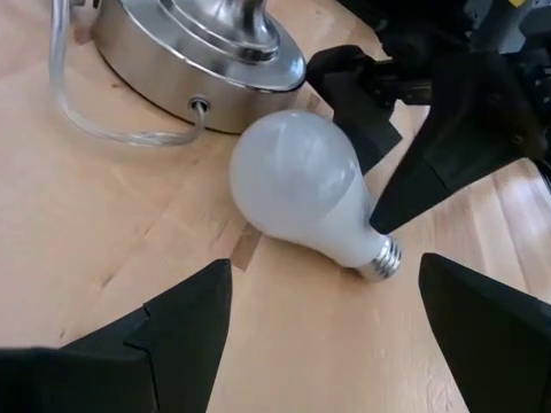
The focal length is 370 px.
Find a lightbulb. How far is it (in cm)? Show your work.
Position in the image: (296, 181)
Opposite edges: (266, 116), (332, 258)
Span in the image = sqrt((332 - 266)^2 + (258 - 116)^2) = 157 px
True span: about 7.0 cm
Depth = focal length * true span / span in the image = 370 * 7.0 / 157 = 16.5 cm
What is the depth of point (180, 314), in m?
0.07
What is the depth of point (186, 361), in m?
0.08
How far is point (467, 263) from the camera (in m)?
0.24
